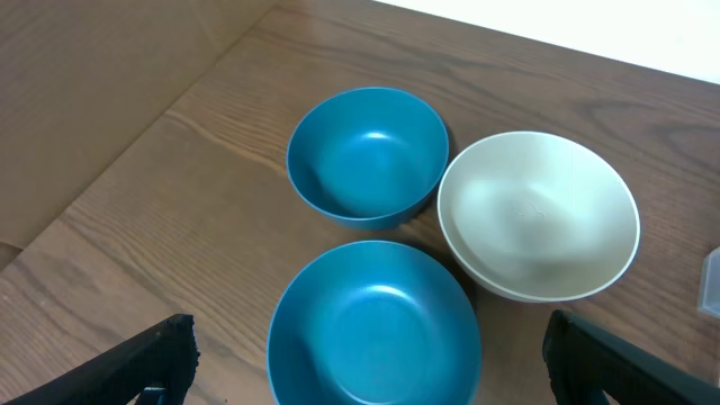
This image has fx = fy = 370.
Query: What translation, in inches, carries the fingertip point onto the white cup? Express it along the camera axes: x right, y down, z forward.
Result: (7.4, -1.1, 11.5)
